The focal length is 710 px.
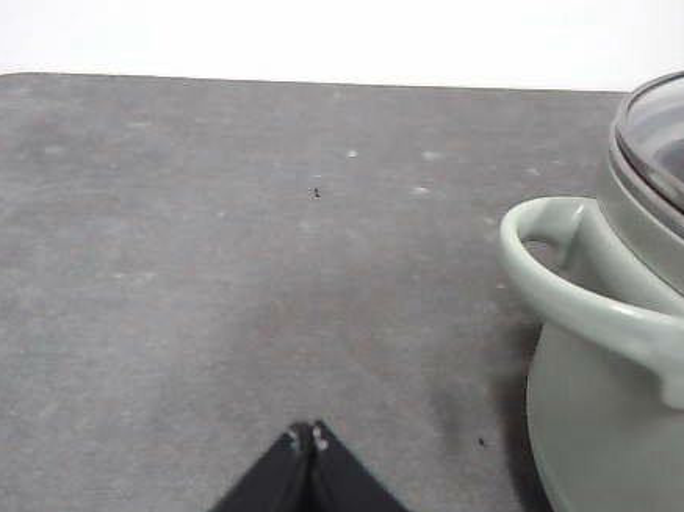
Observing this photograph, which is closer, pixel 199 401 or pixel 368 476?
pixel 368 476

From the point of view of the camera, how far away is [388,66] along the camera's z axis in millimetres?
756

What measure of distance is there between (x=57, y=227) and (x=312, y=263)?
0.551 ft

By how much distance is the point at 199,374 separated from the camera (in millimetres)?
329

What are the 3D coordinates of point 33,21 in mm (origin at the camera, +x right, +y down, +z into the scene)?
(-311, -236, 722)

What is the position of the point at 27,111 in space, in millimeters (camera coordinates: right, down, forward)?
(-284, -130, 641)

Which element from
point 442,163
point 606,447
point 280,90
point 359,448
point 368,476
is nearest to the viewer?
point 368,476

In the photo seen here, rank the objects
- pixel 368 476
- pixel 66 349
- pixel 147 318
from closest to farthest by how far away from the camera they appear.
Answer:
pixel 368 476 → pixel 66 349 → pixel 147 318

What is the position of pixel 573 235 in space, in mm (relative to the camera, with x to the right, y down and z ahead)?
(71, -6, 224)

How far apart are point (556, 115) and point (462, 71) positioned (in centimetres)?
11.7

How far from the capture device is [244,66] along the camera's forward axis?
29.55 inches

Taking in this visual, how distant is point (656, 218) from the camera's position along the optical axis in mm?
193

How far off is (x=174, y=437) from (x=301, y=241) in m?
0.184

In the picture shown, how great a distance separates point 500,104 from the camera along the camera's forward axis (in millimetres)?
718

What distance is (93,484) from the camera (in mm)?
268

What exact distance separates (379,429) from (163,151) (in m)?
0.349

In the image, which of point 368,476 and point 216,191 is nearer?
point 368,476

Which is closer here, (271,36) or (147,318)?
(147,318)

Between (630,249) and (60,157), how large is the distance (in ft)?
1.538

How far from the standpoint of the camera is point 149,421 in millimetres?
300

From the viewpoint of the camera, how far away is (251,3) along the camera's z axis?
71.9 centimetres

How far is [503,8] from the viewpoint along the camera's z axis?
73.0 cm

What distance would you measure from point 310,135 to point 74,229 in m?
0.239
